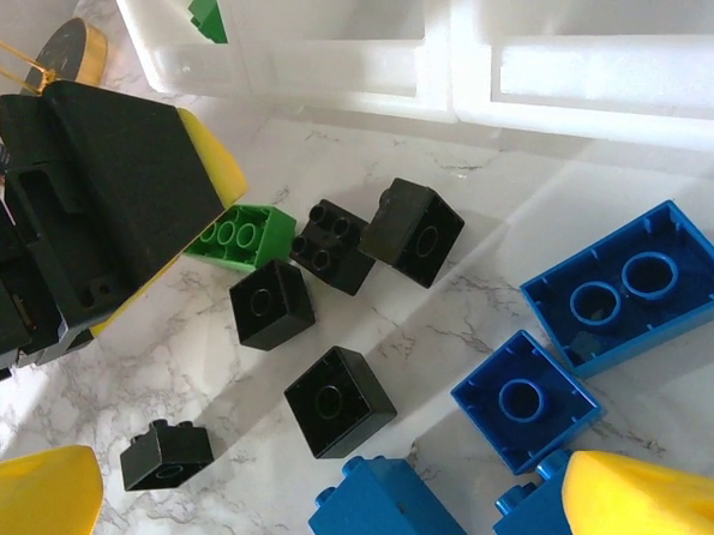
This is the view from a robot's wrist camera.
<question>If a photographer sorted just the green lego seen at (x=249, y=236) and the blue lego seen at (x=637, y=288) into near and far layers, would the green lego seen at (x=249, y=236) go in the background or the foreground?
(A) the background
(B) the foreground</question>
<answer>A</answer>
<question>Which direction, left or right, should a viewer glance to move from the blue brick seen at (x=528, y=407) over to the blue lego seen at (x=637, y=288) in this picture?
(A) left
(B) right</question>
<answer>B</answer>
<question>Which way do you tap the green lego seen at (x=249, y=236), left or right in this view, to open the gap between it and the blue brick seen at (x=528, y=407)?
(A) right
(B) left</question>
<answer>B</answer>
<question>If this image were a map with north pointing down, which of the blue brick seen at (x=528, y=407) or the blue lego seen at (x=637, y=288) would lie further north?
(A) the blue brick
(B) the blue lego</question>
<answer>A</answer>
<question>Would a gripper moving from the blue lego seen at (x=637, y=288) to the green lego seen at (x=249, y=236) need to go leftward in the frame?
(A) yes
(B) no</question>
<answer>A</answer>
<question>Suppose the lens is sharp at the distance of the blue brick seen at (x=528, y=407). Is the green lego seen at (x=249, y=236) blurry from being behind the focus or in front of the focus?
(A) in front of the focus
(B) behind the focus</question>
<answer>B</answer>
